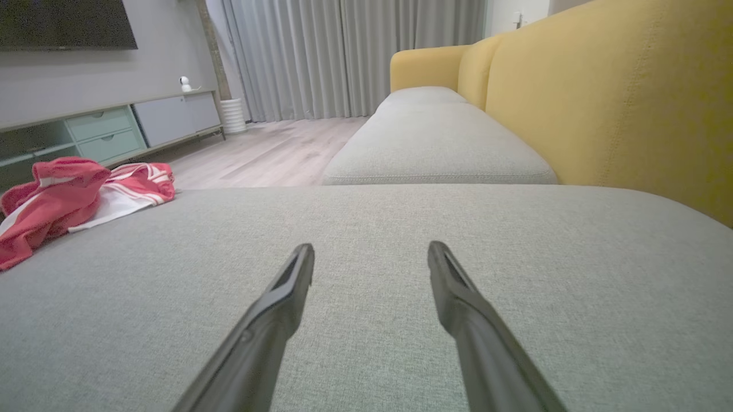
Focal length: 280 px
Query: 2m — is the spot at (386, 87) closer than that to the camera? Write 1 for yes and 0 for no.
Result: 0
Query: 0.32m — is the spot at (562, 47) closer than that to the camera? Write 1 for yes and 0 for no.
Result: 0
Query: 1m — is the spot at (308, 75) closer than that to the camera? Write 1 for yes and 0 for no.
Result: 0
Query: 5m — is the spot at (200, 43) closer than that to the camera? Write 1 for yes and 0 for no.
Result: 1
Query: 1m — is the spot at (620, 14) closer than that to the camera? Write 1 for yes and 0 for no.
Result: 1
Query: 1.7m — is the spot at (556, 48) closer than that to the camera? Write 1 for yes and 0 for no.
Result: 1
Query: At what distance from the camera does the spot at (202, 98) appear? Use metres.
Result: 2.58
Query: How far are the spot at (386, 87) and the spot at (556, 48) from each other? Use metres.
Result: 3.11
